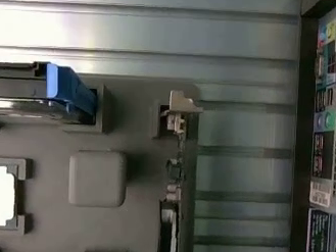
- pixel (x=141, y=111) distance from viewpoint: 0.350 m
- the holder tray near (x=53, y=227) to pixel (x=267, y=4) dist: 0.268 m
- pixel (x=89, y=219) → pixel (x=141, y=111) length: 0.104 m
